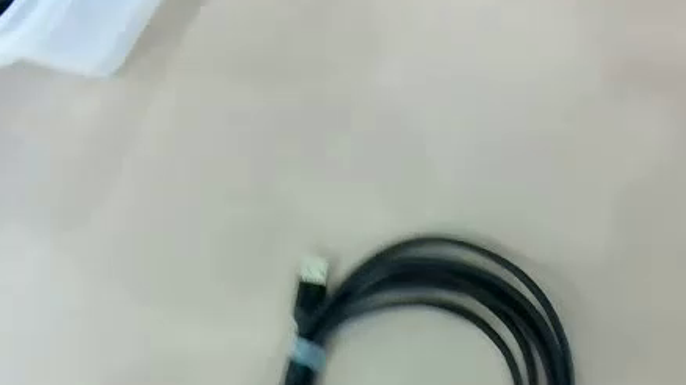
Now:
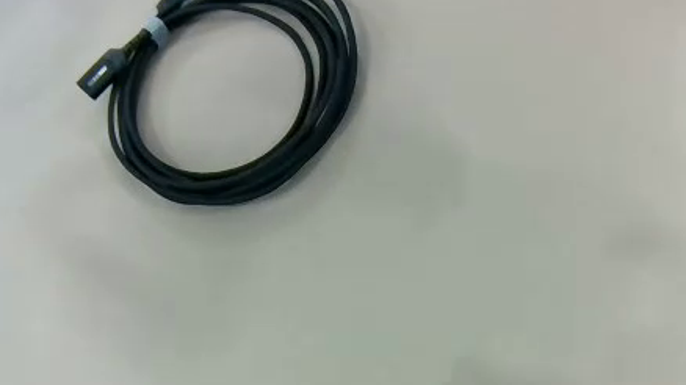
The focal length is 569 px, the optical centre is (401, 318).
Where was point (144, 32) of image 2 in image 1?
[294, 362]
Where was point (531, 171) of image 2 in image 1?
out of view
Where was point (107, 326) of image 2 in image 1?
out of view
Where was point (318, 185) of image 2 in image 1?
out of view
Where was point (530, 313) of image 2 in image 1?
out of view
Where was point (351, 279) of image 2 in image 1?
out of view
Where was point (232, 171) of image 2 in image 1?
out of view
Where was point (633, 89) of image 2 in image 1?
out of view
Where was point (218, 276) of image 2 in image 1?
out of view
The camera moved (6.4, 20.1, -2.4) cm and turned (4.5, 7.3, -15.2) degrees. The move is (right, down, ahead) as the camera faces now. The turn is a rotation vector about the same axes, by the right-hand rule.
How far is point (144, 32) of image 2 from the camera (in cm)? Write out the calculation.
In image 1: (294, 362)
Lens distortion: too large to triangulate
Depth by eye ≈ 29.5 cm
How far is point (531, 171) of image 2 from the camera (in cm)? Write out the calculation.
In image 1: out of view, so can't triangulate
Depth by eye ≈ 30.6 cm
